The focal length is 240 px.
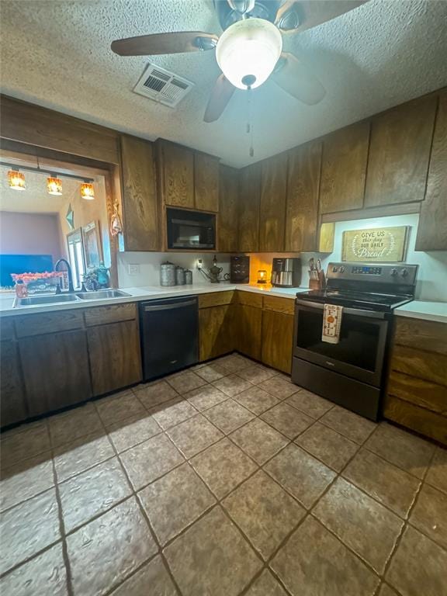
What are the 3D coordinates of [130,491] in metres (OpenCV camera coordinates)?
(-0.52, 1.08, 1.32)

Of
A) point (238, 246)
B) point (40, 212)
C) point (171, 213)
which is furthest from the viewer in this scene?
point (40, 212)

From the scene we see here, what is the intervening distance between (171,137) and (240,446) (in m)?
2.78

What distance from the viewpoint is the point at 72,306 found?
1906mm

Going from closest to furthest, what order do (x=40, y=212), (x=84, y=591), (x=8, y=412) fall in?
(x=84, y=591) → (x=8, y=412) → (x=40, y=212)

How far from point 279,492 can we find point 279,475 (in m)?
0.10

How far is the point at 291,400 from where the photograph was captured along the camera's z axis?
7.06 ft

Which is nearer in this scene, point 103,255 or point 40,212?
point 103,255

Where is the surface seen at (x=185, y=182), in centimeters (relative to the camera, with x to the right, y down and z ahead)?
(-42, -127, 262)

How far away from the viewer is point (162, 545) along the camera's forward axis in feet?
3.52

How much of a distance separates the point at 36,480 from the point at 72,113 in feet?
8.69

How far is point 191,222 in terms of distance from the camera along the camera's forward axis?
2766 mm

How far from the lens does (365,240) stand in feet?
7.57

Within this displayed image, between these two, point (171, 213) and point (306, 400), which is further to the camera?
point (171, 213)

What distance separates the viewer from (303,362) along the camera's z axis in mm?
2307

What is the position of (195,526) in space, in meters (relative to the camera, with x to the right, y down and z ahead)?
(-0.14, 1.10, 1.15)

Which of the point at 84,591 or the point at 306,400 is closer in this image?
the point at 84,591

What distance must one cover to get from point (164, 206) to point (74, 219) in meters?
2.65

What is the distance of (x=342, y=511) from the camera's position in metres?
1.21

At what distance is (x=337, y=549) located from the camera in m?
1.06

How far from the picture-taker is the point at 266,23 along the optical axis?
0.93 m

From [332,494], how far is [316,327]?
1227mm

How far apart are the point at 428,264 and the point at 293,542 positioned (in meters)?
2.19
